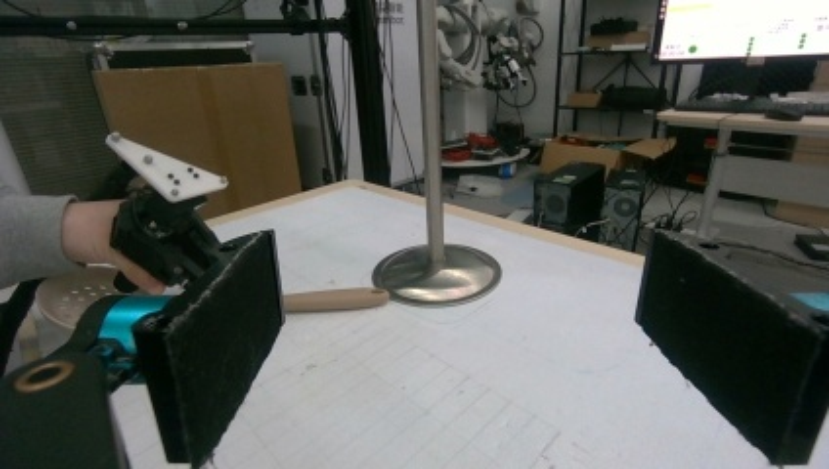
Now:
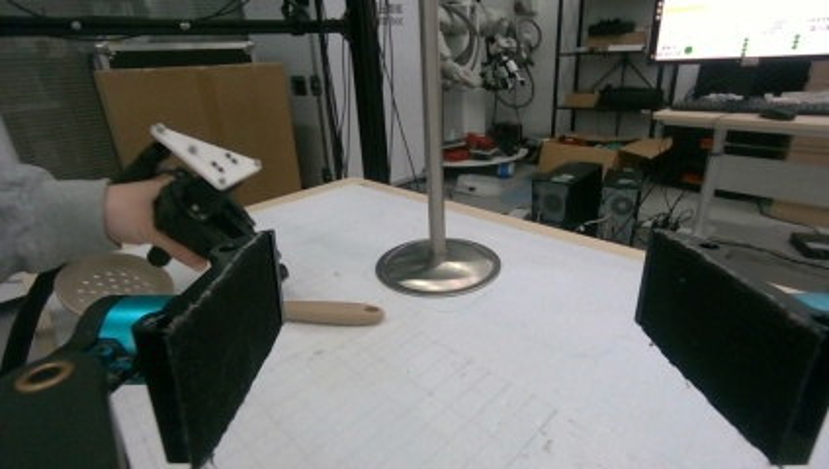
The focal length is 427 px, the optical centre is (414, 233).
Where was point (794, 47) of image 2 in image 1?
[801, 47]
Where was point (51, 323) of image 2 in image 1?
[36, 332]
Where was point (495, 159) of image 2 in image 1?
[497, 159]
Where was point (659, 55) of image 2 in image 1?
[663, 55]
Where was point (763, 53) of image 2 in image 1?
[769, 53]
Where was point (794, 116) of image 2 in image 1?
[801, 116]
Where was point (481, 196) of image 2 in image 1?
[483, 196]
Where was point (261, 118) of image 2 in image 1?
[260, 118]
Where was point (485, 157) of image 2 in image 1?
[487, 157]
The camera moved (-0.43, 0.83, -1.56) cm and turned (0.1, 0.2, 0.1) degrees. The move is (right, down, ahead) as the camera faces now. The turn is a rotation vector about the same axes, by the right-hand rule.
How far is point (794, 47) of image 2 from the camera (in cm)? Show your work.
Same point in image 1: (801, 47)
Lens distortion: small
Corrected for the turn = (801, 47) rotated by (-0.1, -0.2, -0.1) degrees = (798, 48)
Parallax in x = 798 - 794 = 4 px, too small to triangulate
Depth by eye: about 141.9 cm
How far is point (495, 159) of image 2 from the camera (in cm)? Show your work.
Same point in image 1: (497, 159)
Lens distortion: small
Corrected for the turn = (497, 159) rotated by (-0.1, -0.2, -0.1) degrees = (495, 160)
Parallax in y = 160 - 159 = 1 px, too small to triangulate
Depth by eye: about 315.3 cm
